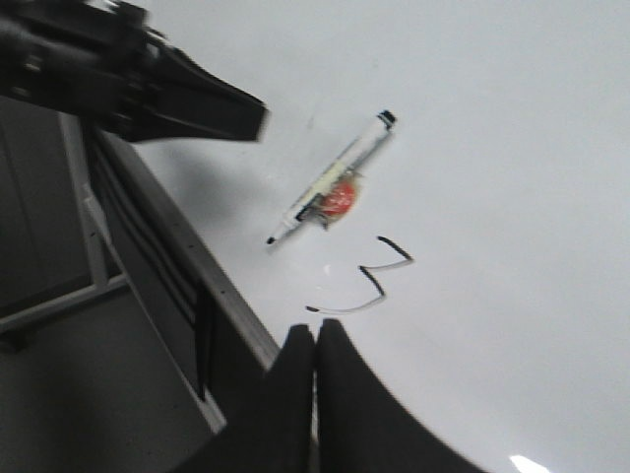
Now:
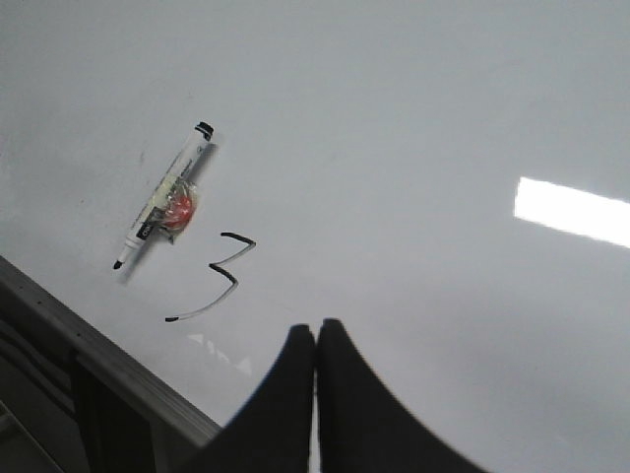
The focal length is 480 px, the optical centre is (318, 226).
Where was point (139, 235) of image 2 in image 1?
[297, 217]
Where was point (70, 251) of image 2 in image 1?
[225, 203]
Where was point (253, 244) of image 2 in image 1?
[410, 261]
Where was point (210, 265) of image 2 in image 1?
[360, 267]
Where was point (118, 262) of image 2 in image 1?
[272, 238]
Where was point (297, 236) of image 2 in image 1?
[463, 271]
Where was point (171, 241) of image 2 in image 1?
[325, 227]
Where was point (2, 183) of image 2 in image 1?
hidden
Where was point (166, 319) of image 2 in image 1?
[307, 308]
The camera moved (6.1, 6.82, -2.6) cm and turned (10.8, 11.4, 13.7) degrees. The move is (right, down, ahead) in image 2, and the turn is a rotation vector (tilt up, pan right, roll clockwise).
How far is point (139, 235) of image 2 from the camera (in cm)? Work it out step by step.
In image 1: (297, 217)
Lens distortion: small
Corrected for the turn = (297, 217) rotated by (-10.8, -11.4, -13.7) degrees = (208, 326)
Parallax in y = 326 − 235 = 91 px
Pixels from centre = 326 − 226 = 100 px
Depth = (focal length × move down − pixels from centre × move ahead) / parallax = (480 × 6.82 − 100 × (-2.6)) / 91 = (3273.6 − (-260)) / 91 = 3533.6 / 91 = 38.8 cm
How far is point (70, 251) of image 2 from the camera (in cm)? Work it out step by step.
In image 1: (225, 203)
Lens distortion: small
Corrected for the turn = (225, 203) rotated by (-10.8, -11.4, -13.7) degrees = (127, 331)
Parallax in y = 331 − 251 = 80 px
Pixels from centre = 331 − 226 = 105 px
Depth = (focal length × move down − pixels from centre × move ahead) / parallax = (480 × 6.82 − 105 × (-2.6)) / 80 = (3273.6 − (-273)) / 80 = 3546.6 / 80 = 44.3 cm
